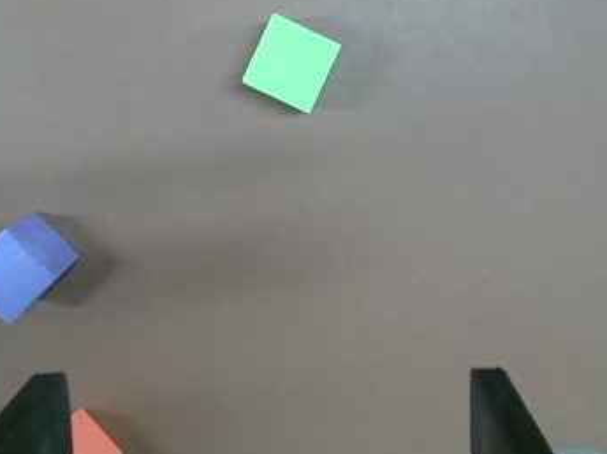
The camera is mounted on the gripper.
Wrist camera up/down from the gripper axis toward the green block: up
